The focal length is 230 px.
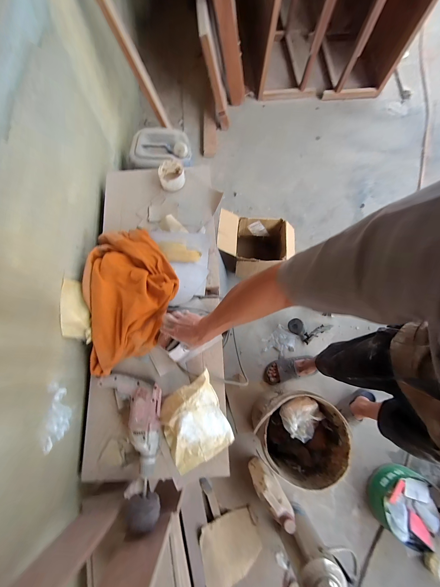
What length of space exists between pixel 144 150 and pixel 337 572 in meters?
1.758

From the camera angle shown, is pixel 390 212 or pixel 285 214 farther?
pixel 285 214

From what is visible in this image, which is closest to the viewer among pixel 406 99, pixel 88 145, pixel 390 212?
pixel 390 212

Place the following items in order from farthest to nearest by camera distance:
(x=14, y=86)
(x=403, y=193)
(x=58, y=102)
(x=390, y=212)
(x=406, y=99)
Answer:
(x=406, y=99) > (x=403, y=193) > (x=58, y=102) > (x=14, y=86) > (x=390, y=212)

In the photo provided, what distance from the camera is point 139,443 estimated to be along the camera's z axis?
0.582m

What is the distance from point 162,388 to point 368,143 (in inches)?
74.52

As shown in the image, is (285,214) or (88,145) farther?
(285,214)

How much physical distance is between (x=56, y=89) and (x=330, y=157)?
59.04 inches

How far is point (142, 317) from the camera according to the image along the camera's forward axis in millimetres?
619

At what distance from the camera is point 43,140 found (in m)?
0.607

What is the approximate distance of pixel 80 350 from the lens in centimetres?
68.6

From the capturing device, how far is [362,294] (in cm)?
23.5

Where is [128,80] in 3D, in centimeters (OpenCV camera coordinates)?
(-54.2, -124.4, 135.7)

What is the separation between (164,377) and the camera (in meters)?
0.670

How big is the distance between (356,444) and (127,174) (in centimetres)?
157.0

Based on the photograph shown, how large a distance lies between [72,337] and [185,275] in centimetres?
39.8

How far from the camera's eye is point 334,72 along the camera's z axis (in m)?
1.765

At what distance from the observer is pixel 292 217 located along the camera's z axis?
1431 millimetres

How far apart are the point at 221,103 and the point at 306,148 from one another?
622mm

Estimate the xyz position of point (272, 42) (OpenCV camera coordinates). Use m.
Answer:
(0.381, -1.835, 1.764)

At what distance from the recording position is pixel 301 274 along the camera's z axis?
309 millimetres

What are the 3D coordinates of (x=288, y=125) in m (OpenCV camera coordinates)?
(0.447, -1.103, 1.574)

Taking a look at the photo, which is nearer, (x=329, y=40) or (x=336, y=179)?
(x=336, y=179)
